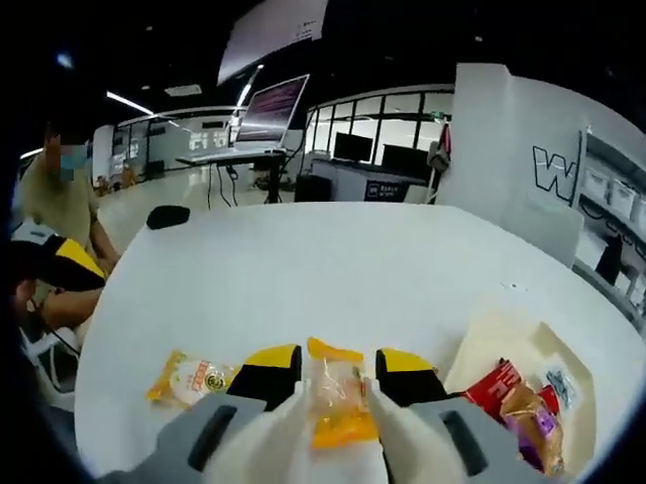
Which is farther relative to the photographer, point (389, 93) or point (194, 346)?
point (389, 93)

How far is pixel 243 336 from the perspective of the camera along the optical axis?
156mm

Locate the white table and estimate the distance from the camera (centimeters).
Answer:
[304,272], 25.4 centimeters

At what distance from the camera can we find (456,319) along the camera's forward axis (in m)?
0.21

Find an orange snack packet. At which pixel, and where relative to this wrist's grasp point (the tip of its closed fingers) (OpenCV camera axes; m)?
(336, 404), offset (-0.011, 0.030, -0.030)

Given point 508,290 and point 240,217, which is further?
point 240,217

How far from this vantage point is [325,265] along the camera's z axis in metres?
0.28

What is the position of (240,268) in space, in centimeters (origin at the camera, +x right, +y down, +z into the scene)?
(-11.6, 1.9, 24.2)

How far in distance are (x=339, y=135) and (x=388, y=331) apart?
2.76 m

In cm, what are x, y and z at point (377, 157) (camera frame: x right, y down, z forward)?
(84.4, -193.8, 397.0)

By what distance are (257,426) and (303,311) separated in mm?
154

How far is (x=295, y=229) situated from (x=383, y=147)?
3.92 m

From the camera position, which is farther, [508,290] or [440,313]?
[508,290]

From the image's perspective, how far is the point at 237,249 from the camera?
283 millimetres

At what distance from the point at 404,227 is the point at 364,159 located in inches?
101.61

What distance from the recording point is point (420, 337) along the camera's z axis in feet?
0.59

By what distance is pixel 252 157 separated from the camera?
483 mm

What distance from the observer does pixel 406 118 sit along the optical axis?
10.455 feet

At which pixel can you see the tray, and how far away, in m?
(505, 343), 0.156 m

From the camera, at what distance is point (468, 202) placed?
6.873ft
